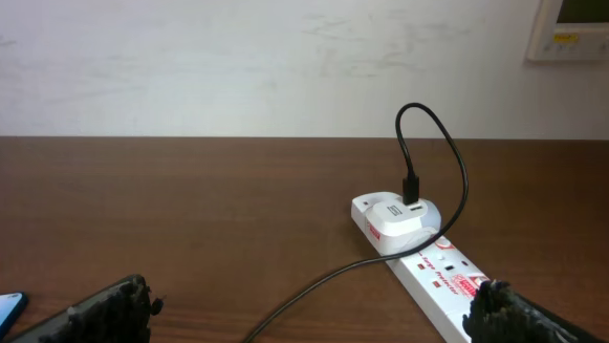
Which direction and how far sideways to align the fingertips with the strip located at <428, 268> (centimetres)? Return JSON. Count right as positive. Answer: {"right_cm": 10.2}
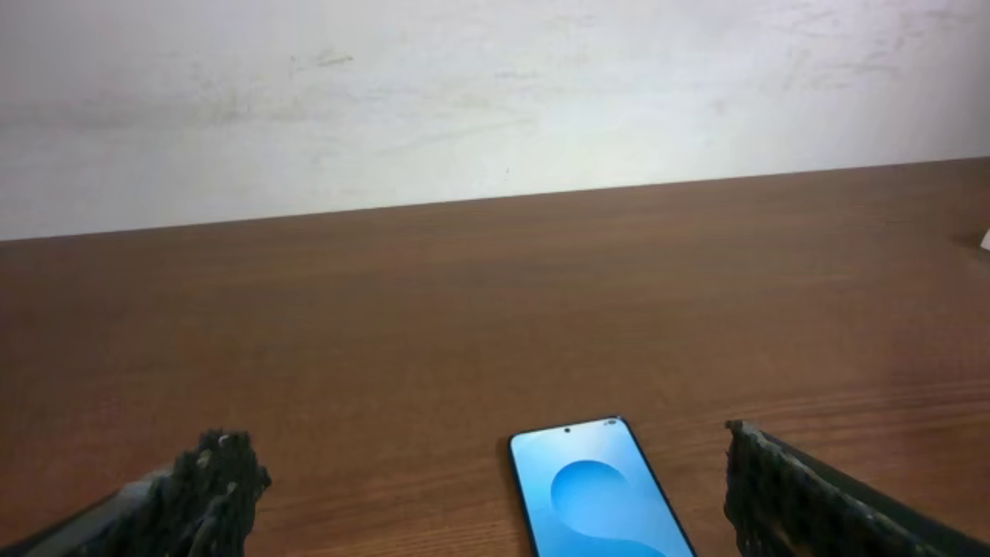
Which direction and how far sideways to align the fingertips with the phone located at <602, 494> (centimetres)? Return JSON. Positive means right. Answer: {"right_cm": 5.9}
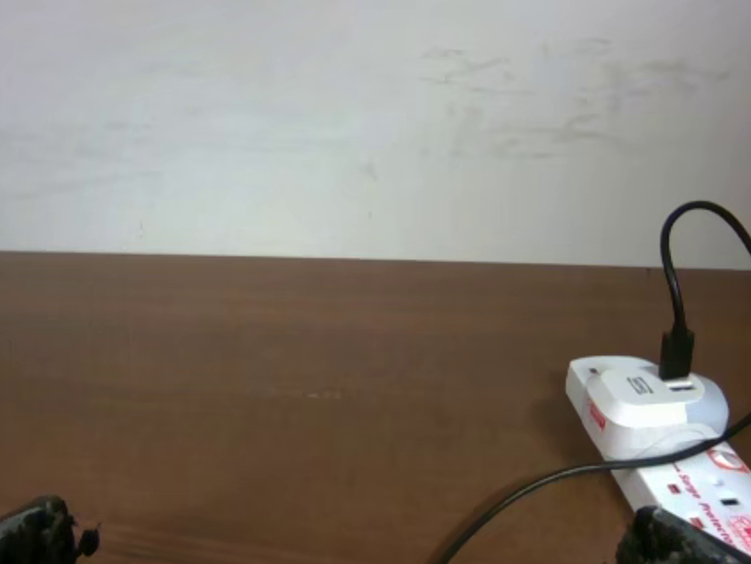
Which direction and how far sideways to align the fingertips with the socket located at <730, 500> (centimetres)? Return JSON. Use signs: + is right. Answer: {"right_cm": 18.8}
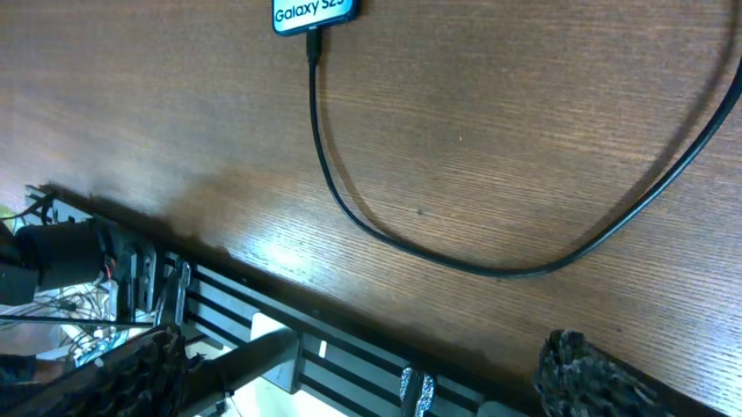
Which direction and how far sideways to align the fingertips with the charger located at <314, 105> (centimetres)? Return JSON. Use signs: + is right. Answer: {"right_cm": -4.1}
